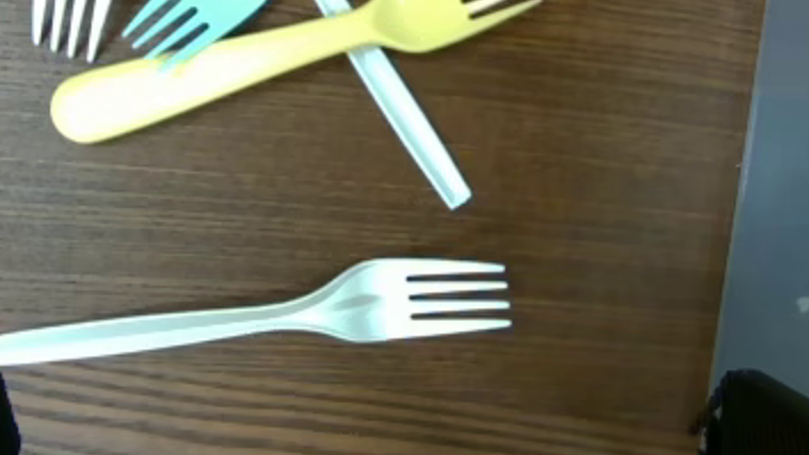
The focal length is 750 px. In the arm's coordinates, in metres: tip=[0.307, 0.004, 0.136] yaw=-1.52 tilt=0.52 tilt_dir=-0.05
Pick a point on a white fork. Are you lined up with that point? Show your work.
White fork: pixel (364, 309)
Spot straight below the gripper: (338, 275)
Offset right in the picture: about 0.008 m
Offset up in the picture: about -0.011 m
Picture right, in the arm's axes = (cos(yaw), sin(yaw)) = (cos(-1.52), sin(-1.52)) = (0.051, -0.999)
Picture up, in the arm's axes = (-sin(yaw), cos(yaw)) = (0.999, 0.051)
Move = offset right * picture right + offset up * picture up = 0.008 * (0.051, -0.999) + (-0.011) * (0.999, 0.051) = (-0.011, -0.009) m
Target = tip + move = (0.307, 0.004) + (-0.011, -0.009) = (0.296, -0.005) m
Distance to move = sqrt((-0.011)^2 + (-0.009)^2) = 0.014 m
Lined up (within 0.02 m)? 0.014 < 0.02, so yes
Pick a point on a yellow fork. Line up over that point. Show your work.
Yellow fork: pixel (122, 97)
Spot straight below the gripper: (338, 275)
Offset right in the picture: about -0.069 m
Offset up in the picture: about 0.056 m
Picture right, in the arm's axes = (cos(yaw), sin(yaw)) = (cos(-1.52), sin(-1.52)) = (0.051, -0.999)
Picture up, in the arm's axes = (-sin(yaw), cos(yaw)) = (0.999, 0.051)
Move = offset right * picture right + offset up * picture up = -0.069 * (0.051, -0.999) + 0.056 * (0.999, 0.051) = (0.052, 0.072) m
Target = tip + move = (0.307, 0.004) + (0.052, 0.072) = (0.359, 0.076) m
Distance to move = sqrt(0.052^2 + 0.072^2) = 0.089 m
Already lined up (within 0.02 m)? 0.089 >= 0.02, so no
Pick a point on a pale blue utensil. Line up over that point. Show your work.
Pale blue utensil: pixel (209, 1)
Spot straight below the gripper: (338, 275)
Offset right in the picture: about -0.043 m
Offset up in the picture: about 0.085 m
Picture right, in the arm's axes = (cos(yaw), sin(yaw)) = (cos(-1.52), sin(-1.52)) = (0.051, -0.999)
Picture up, in the arm's axes = (-sin(yaw), cos(yaw)) = (0.999, 0.051)
Move = offset right * picture right + offset up * picture up = -0.043 * (0.051, -0.999) + 0.085 * (0.999, 0.051) = (0.083, 0.047) m
Target = tip + move = (0.307, 0.004) + (0.083, 0.047) = (0.390, 0.051) m
Distance to move = sqrt(0.083^2 + 0.047^2) = 0.095 m
Already lined up (within 0.02 m)? 0.095 >= 0.02, so no
